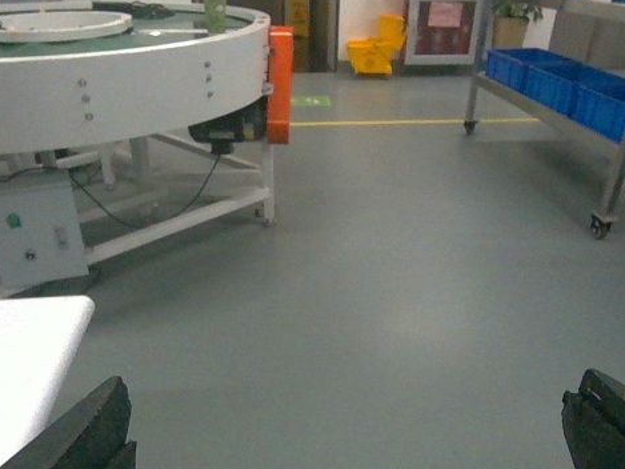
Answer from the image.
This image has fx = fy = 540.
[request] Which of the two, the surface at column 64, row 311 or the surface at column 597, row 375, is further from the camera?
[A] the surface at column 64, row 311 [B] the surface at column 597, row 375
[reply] A
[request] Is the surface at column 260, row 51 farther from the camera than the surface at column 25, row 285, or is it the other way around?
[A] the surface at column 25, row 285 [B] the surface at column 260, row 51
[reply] B
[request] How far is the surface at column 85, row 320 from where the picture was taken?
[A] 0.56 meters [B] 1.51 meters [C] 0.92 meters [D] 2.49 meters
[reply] A
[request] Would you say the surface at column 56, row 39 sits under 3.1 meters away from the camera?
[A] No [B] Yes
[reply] B
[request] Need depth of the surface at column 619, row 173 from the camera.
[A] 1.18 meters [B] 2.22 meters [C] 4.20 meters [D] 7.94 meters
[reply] B
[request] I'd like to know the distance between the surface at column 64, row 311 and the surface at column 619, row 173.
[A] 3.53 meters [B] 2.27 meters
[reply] B
